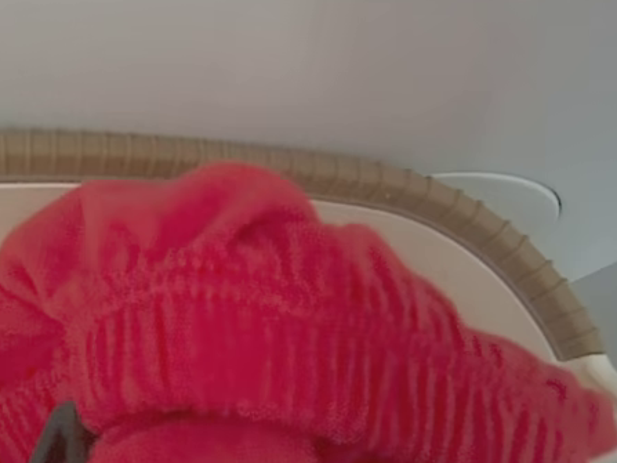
<question>Note to self: check how much farther pixel (189, 101) is from the camera than pixel (130, 8). Answer in mm. Roughly is fine.</question>
<answer>37 millimeters</answer>
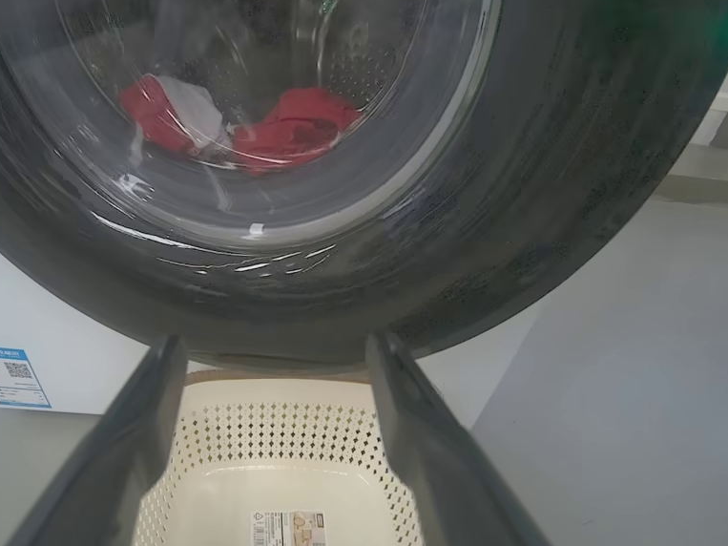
<question>Note to self: check how much farther pixel (677, 237) is from the camera than the clothes at (285, 127). Answer in mm. Roughly is fine.</question>
<answer>797 millimeters</answer>
